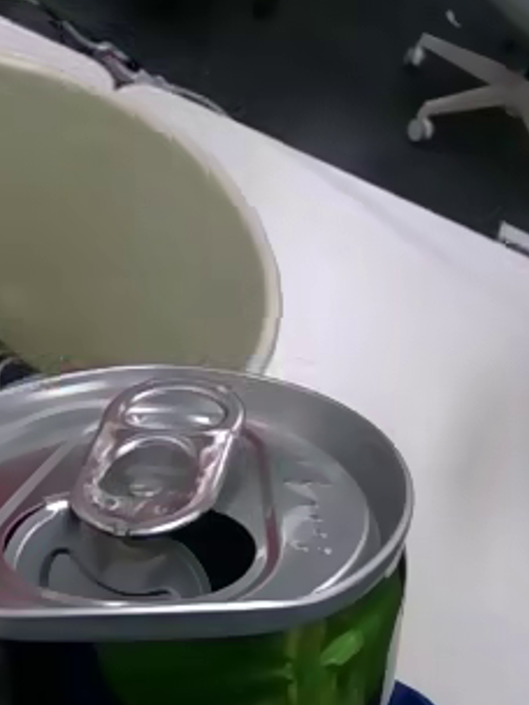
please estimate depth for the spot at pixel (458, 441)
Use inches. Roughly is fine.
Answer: It's about 25 inches away.
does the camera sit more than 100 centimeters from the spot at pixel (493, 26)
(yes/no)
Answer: Yes
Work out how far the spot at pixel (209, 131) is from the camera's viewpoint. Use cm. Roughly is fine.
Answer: It's 79 centimeters away.
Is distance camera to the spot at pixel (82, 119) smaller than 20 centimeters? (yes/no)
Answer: No
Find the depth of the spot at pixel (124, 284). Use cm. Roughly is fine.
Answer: That's 41 centimeters.
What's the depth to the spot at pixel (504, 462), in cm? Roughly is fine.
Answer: That's 65 centimeters.
